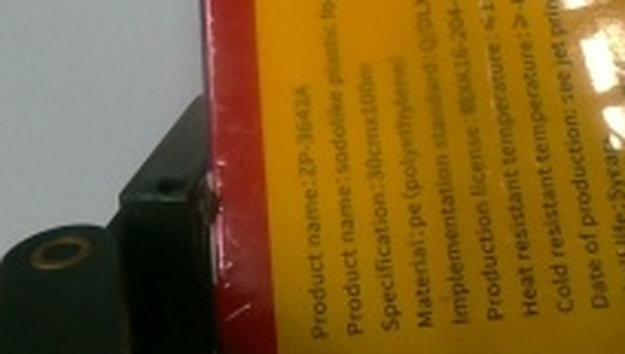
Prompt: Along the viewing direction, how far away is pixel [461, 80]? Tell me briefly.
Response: Measured from the camera, pixel [461, 80] is 6.6 centimeters away.

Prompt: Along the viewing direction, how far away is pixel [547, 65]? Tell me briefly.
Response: Measured from the camera, pixel [547, 65] is 6.5 centimeters away.

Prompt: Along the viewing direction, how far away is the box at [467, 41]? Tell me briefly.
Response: Measured from the camera, the box at [467, 41] is 6.6 centimeters away.

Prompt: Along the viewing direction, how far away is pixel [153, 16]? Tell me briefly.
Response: Measured from the camera, pixel [153, 16] is 13.6 centimeters away.

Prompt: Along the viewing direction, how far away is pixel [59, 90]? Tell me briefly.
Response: Measured from the camera, pixel [59, 90] is 13.9 centimeters away.

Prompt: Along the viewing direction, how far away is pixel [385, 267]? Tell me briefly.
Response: Measured from the camera, pixel [385, 267] is 6.7 centimeters away.

